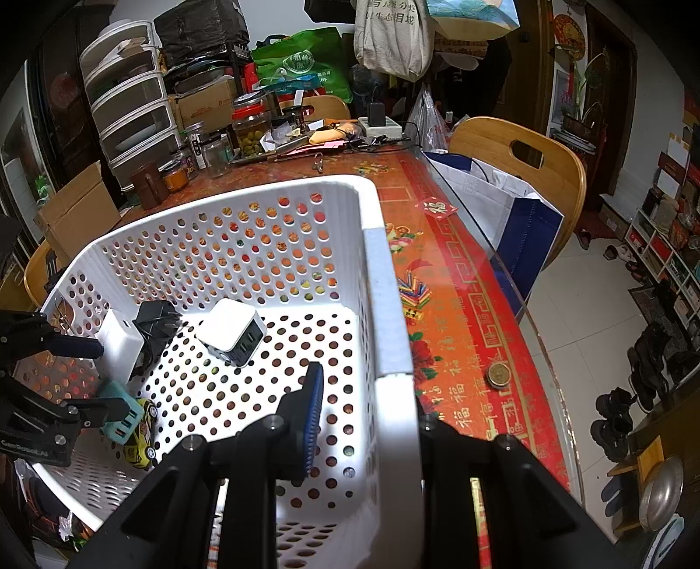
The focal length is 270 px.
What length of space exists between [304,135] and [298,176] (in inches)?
7.09

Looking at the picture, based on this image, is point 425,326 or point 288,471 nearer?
point 288,471

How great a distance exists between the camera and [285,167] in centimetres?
53.1

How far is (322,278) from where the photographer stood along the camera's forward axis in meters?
0.223

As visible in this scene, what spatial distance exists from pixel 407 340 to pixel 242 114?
2.310 ft

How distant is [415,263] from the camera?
284mm

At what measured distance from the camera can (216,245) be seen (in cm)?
20.4

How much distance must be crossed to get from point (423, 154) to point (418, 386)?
1.725 feet

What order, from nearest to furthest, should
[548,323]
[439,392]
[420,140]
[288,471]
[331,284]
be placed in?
1. [288,471]
2. [439,392]
3. [331,284]
4. [420,140]
5. [548,323]

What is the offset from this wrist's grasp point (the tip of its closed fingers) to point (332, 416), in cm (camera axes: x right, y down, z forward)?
(-1.1, 4.5, 4.7)

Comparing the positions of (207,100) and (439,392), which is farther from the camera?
(207,100)

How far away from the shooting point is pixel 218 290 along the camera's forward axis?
0.763 ft

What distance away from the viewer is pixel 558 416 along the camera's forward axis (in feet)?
0.511

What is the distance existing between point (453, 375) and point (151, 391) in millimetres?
271

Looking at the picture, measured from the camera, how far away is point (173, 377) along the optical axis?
204 millimetres

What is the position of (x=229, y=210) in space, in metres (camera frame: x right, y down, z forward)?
(-0.088, -0.068, 0.181)

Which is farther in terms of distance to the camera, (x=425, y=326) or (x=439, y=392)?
(x=425, y=326)

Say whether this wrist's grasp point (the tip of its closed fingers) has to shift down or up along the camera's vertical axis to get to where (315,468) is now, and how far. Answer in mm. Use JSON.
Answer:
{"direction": "down", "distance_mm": 73}

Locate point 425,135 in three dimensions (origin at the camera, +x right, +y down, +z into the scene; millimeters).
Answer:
(243, -512, 690)

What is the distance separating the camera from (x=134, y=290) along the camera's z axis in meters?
0.233

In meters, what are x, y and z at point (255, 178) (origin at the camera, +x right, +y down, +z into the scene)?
(-0.197, -0.267, 0.516)

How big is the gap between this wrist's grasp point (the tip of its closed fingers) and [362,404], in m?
0.063

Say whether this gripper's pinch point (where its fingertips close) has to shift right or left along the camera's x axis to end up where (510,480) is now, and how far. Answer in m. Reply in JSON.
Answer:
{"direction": "right", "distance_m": 0.044}

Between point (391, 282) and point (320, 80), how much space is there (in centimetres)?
113.9

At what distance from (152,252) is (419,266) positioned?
0.274m

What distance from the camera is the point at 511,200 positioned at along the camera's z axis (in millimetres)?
396

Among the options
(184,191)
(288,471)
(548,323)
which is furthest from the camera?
(548,323)
